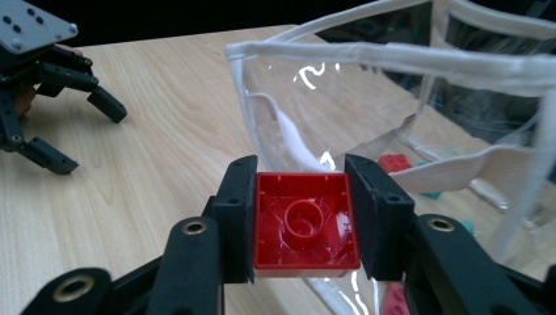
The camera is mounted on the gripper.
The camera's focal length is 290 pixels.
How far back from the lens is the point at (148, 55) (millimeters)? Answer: Close to 453 millimeters.
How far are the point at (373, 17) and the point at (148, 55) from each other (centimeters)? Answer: Estimated: 35 centimeters.
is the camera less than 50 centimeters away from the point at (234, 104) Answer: yes
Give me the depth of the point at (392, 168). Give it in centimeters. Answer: Close to 31 centimeters.
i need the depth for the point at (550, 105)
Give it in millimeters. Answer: Close to 96 millimeters.
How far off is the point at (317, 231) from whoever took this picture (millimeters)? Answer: Estimated at 88 millimeters.
